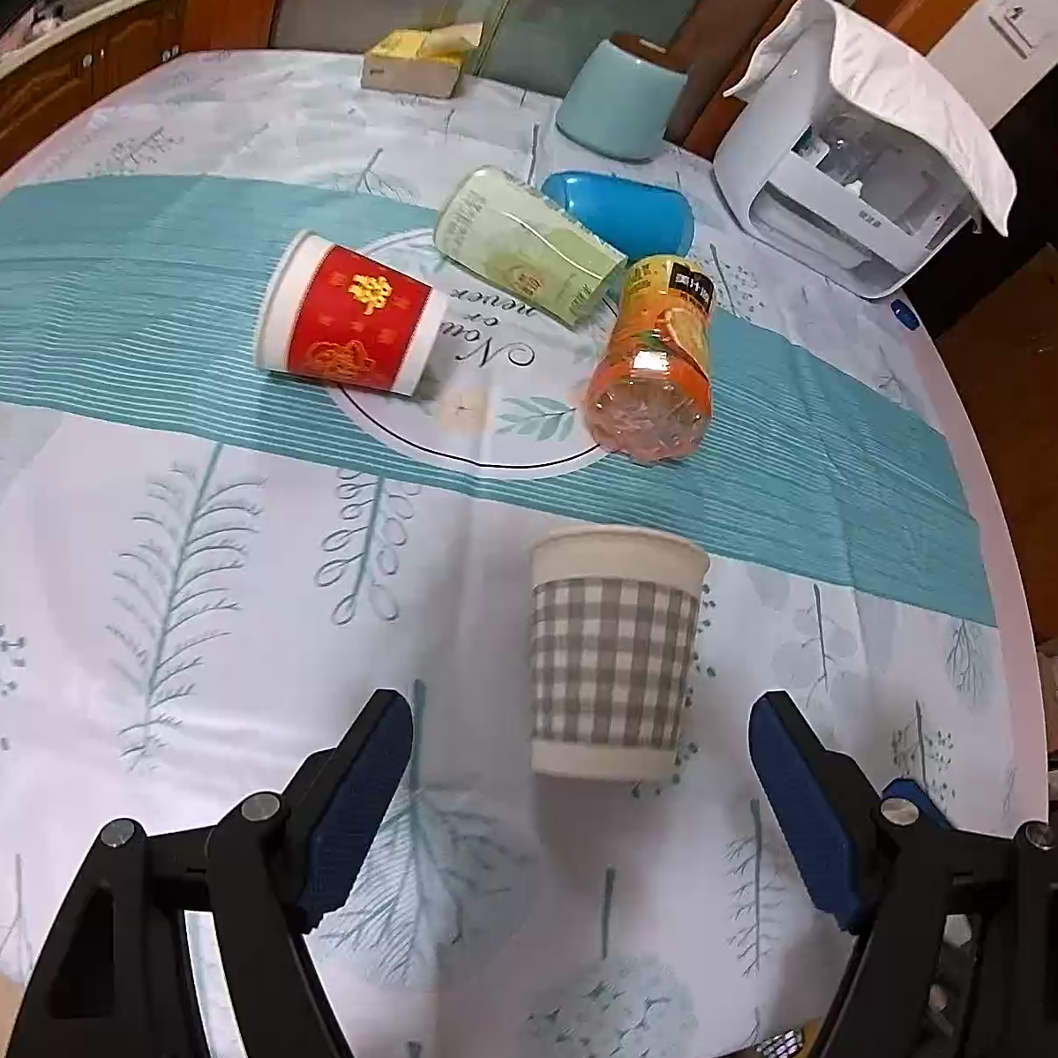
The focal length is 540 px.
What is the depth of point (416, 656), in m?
0.208
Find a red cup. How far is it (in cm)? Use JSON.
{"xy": [339, 316], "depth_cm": 19.5}
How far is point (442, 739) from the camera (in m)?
0.199
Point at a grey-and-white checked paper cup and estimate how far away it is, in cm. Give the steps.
Location: (613, 591)
Edge pixels: (614, 779), (622, 527)
Size in pixels = √((622 − 614)² + (779 − 527)²) = 252 px
Actual size ≈ 8.5 cm
Depth = focal length × actual size / size in pixels = 540 × 8.5 / 252 = 18.2 cm
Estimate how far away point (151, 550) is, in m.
0.177
